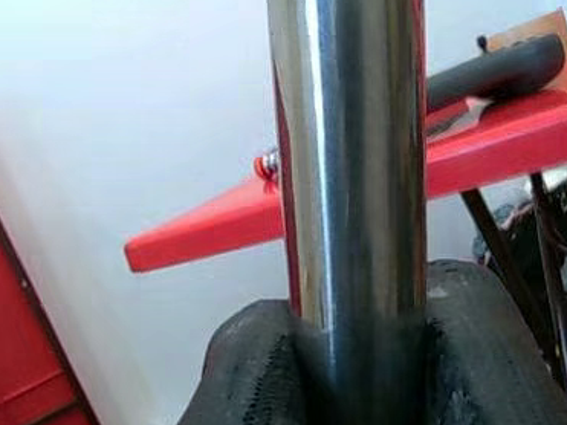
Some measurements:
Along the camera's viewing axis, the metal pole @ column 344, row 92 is 7.2 centimeters out.
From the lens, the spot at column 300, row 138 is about 7.5 centimeters away.
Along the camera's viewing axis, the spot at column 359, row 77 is 7.1 centimeters out.
